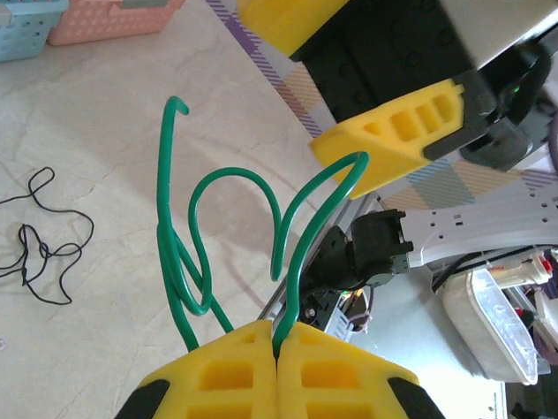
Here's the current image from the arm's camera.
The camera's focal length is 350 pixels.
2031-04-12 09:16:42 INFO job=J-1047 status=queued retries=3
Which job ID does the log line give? The log line gives the job ID J-1047.
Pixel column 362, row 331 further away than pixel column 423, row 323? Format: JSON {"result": false}
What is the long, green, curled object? A bent green wire or cord
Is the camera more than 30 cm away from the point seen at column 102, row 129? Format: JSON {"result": true}
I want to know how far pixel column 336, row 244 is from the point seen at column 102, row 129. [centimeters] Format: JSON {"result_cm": 38.8}
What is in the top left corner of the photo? Blue and pink plastic baskets
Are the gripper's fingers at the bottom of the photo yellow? Yes, they are.
